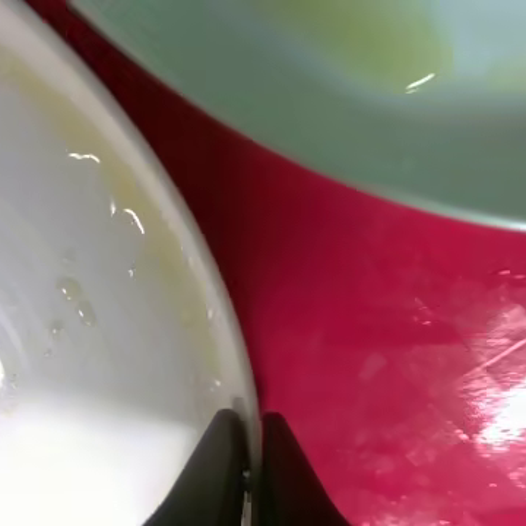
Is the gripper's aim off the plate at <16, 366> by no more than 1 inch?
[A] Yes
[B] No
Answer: B
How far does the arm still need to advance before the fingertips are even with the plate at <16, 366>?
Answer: 1.1 centimeters.
